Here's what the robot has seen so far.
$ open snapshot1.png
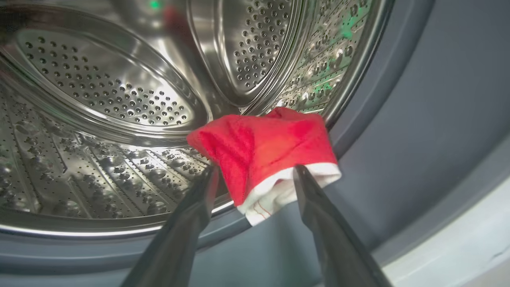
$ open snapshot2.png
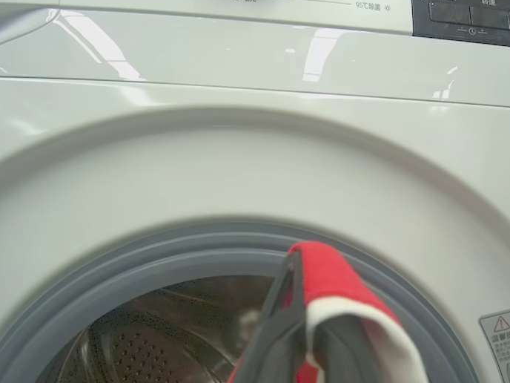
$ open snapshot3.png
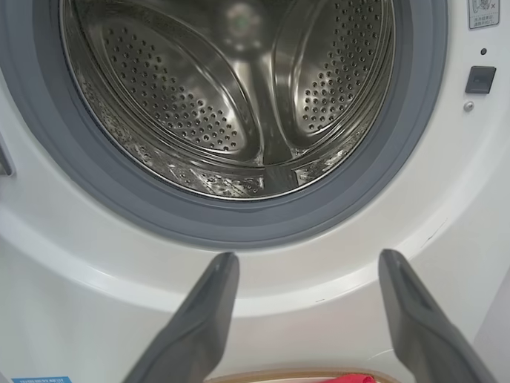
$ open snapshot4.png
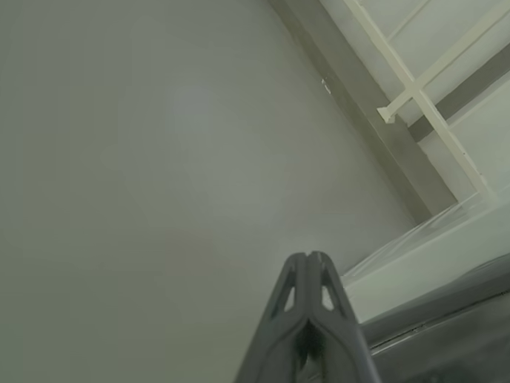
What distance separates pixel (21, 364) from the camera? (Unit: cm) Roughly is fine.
53 cm.
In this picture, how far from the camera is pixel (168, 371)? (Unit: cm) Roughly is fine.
64 cm.
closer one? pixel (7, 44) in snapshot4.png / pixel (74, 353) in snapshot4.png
Pixel (74, 353) in snapshot4.png.
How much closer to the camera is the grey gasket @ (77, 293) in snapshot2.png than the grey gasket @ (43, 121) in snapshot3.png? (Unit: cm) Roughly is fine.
9 cm.
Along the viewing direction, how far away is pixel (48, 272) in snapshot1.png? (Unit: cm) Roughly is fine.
13 cm.
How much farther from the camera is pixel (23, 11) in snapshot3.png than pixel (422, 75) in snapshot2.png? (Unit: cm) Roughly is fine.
6 cm.
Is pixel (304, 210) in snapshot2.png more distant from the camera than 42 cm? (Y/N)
N.
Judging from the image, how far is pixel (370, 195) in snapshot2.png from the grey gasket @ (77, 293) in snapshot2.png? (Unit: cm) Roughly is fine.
17 cm.
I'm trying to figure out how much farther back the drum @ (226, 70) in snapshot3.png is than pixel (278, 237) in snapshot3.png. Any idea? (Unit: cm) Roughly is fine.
24 cm.
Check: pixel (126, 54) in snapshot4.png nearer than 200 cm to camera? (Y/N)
Y.
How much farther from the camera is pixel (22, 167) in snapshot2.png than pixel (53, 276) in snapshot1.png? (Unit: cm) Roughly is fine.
8 cm.
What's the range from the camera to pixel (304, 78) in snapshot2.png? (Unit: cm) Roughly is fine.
20 cm.
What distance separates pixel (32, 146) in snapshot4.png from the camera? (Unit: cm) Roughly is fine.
70 cm.
